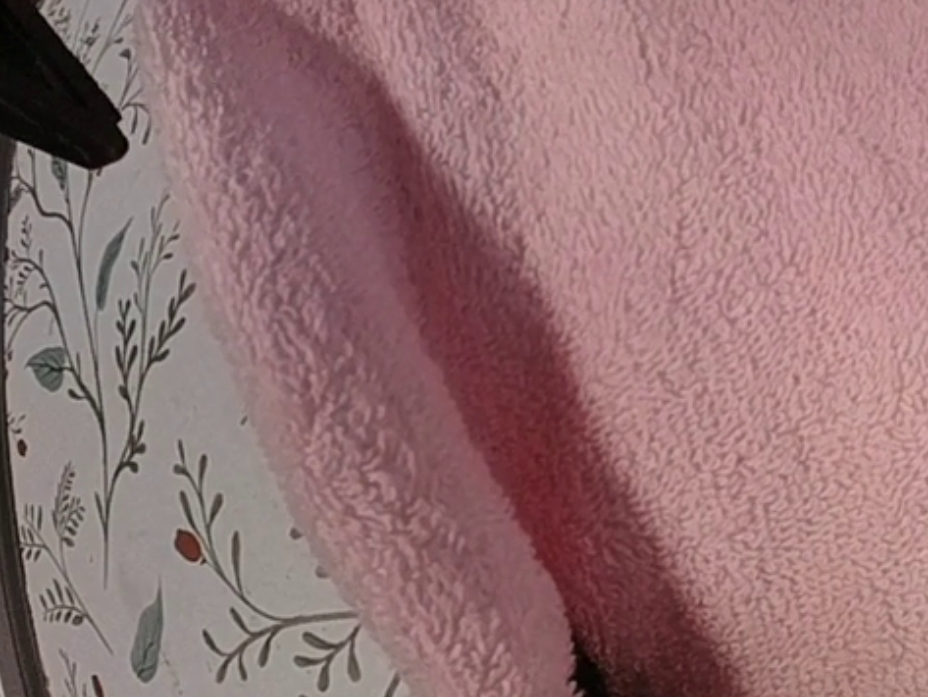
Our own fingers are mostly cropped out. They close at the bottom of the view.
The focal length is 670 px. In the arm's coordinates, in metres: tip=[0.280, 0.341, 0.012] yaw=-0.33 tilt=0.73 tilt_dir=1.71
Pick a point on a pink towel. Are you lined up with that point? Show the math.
Pink towel: pixel (675, 238)
Going straight down, the gripper lands at: (541, 683)
Error right in the image ≈ 0.024 m
Error up in the image ≈ 0.064 m
Image right, in the arm's axes = (cos(yaw), sin(yaw)) = (cos(-0.33), sin(-0.33)) = (0.946, -0.324)
Image up, in the arm's axes = (-sin(yaw), cos(yaw)) = (0.324, 0.946)
Move = error right * image right + error up * image up = 0.024 * (0.946, -0.324) + 0.064 * (0.324, 0.946) = (0.043, 0.053) m
Target = tip + move = (0.280, 0.341) + (0.043, 0.053) = (0.323, 0.394) m
Length of the move = sqrt(0.043^2 + 0.053^2) = 0.068 m
Lined up (within 0.02 m)? 0.068 >= 0.02, so no
